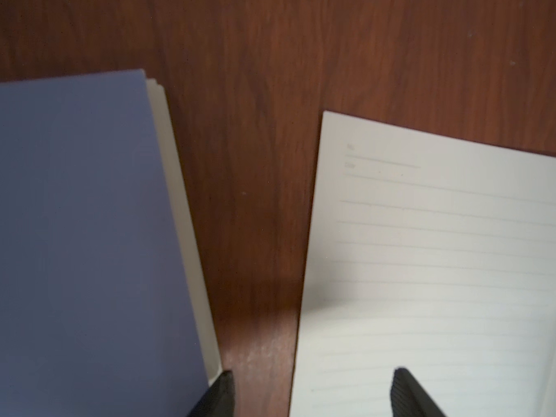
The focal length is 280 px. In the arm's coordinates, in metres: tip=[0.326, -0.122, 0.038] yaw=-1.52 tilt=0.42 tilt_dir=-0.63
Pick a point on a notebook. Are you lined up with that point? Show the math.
Notebook: at (509, 272)
Spot straight below the gripper: (302, 338)
Offset right in the picture ≈ 0.109 m
Offset up in the picture ≈ 0.018 m
Picture right, in the arm's axes = (cos(yaw), sin(yaw)) = (cos(-1.52), sin(-1.52)) = (0.051, -0.999)
Picture up, in the arm's axes = (-sin(yaw), cos(yaw)) = (0.999, 0.051)
Move = offset right × picture right + offset up × picture up = 0.109 × (0.051, -0.999) + 0.018 × (0.999, 0.051) = (0.024, -0.108) m
Target = tip + move = (0.326, -0.122) + (0.024, -0.108) = (0.350, -0.230) m
Length of the move = √(0.024² + (-0.108)²) = 0.111 m
Lined up (within 0.02 m)? 0.111 ≥ 0.02, so no
